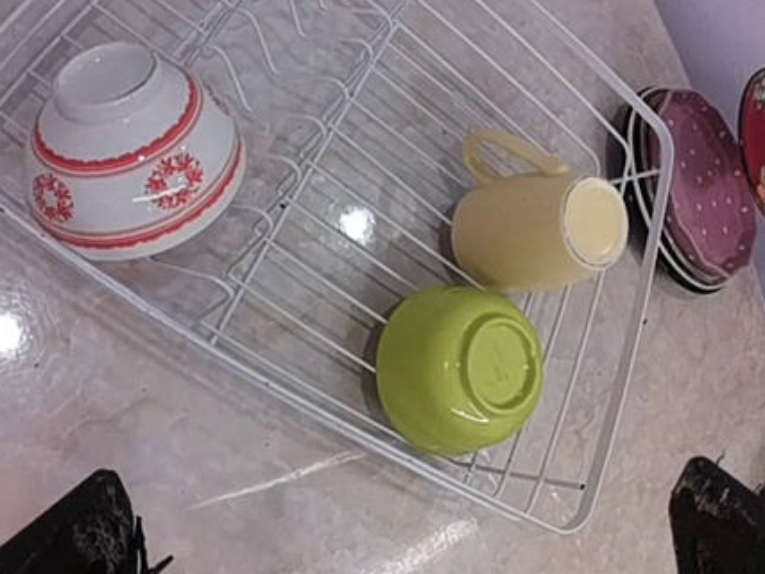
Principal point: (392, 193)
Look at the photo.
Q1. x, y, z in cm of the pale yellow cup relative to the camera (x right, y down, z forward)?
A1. [8.8, 2.0, 36.0]

